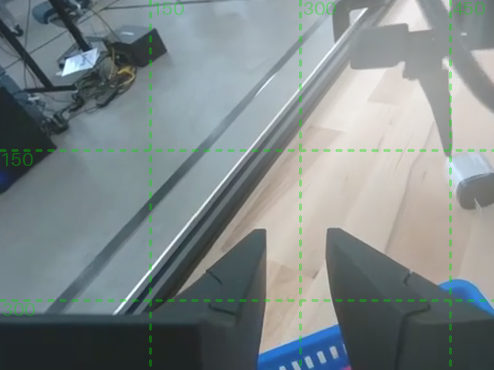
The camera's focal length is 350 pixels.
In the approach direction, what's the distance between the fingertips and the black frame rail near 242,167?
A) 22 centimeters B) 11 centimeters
A
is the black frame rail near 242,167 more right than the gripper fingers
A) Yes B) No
B
